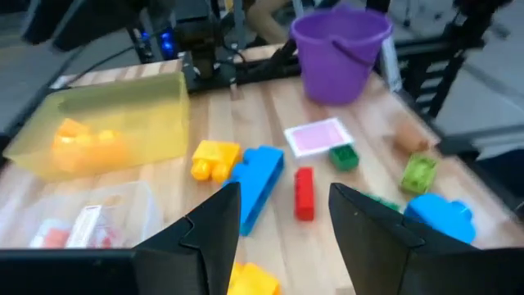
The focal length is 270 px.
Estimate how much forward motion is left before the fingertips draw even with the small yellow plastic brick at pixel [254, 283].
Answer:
Still 0.101 metres.
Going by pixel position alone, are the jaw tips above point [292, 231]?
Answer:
Yes.
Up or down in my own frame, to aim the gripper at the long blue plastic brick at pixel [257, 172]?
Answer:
The gripper should go down.
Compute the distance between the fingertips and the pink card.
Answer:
approx 0.318 metres
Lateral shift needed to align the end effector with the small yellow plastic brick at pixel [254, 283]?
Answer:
I'd say 0.020 metres to the left.
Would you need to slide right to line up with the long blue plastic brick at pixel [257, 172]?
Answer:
No
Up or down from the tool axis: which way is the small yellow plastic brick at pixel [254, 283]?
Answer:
Shift down.
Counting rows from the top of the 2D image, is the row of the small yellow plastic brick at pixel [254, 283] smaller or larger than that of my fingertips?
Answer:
The row number is larger for the small yellow plastic brick at pixel [254, 283].
